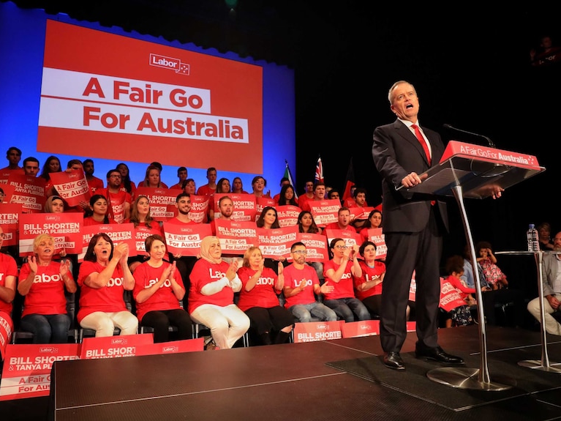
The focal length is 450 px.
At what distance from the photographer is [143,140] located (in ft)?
22.1

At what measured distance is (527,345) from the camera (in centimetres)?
279

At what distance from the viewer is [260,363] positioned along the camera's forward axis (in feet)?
7.41

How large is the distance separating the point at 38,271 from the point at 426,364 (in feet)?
9.64

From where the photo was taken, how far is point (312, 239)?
15.8 ft

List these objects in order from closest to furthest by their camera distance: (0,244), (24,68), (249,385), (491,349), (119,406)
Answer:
(119,406), (249,385), (491,349), (0,244), (24,68)

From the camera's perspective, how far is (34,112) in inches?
262

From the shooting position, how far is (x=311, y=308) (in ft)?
14.0

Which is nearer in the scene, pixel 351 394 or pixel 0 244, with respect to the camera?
pixel 351 394

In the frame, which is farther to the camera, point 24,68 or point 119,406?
point 24,68

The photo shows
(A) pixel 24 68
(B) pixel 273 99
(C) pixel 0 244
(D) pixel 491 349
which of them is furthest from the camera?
(B) pixel 273 99

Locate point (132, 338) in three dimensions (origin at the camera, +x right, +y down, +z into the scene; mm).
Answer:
(-1028, 886, 3068)

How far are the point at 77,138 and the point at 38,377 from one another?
14.0ft

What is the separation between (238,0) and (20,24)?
3501 millimetres

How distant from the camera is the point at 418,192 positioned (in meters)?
2.09

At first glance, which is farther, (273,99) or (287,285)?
(273,99)

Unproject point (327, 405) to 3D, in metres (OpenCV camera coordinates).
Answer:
(0.17, 0.70, 1.60)

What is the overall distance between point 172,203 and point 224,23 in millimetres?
4085

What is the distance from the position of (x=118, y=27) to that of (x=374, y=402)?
23.2 ft

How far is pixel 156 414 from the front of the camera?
150 cm

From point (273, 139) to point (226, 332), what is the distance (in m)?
5.26

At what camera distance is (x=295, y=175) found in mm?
8525

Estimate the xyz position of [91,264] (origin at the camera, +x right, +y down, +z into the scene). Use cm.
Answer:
(-156, 45, 365)
